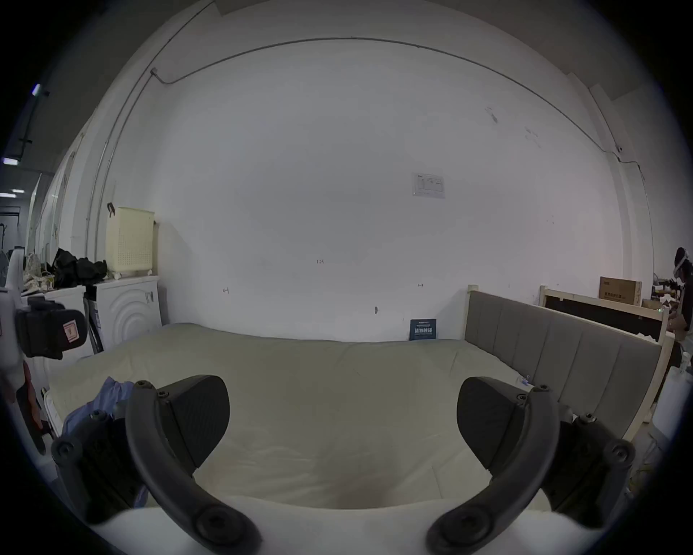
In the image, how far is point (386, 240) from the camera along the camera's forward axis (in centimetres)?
119.2

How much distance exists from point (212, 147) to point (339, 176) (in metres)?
1.045

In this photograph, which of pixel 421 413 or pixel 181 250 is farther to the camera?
pixel 181 250

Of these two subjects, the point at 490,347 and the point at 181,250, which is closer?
the point at 490,347

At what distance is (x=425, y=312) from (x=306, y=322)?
29.23 inches

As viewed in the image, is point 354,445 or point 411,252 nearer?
point 354,445

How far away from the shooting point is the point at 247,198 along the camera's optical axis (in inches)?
46.01

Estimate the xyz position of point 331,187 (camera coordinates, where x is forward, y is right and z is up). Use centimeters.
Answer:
(116.7, -9.4, 54.7)

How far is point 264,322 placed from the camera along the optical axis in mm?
1218

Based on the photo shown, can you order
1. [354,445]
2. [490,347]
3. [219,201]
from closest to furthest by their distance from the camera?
[354,445] < [490,347] < [219,201]

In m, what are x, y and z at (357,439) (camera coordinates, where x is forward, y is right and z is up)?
(0.428, 0.029, -0.423)

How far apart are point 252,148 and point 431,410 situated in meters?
1.710

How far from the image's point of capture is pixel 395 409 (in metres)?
0.554

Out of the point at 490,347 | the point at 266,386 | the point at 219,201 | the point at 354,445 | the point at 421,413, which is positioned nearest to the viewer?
the point at 354,445

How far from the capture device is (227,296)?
3.976 feet

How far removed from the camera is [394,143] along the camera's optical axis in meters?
1.143

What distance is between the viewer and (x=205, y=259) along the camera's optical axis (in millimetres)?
1199

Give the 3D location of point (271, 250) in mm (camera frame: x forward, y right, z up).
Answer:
(1193, -460, 165)

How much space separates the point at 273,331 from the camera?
122.1 centimetres

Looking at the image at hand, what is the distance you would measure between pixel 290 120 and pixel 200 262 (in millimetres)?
1172

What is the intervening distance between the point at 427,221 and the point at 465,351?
79.2cm

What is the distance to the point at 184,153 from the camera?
1125 mm

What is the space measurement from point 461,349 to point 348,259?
0.822m
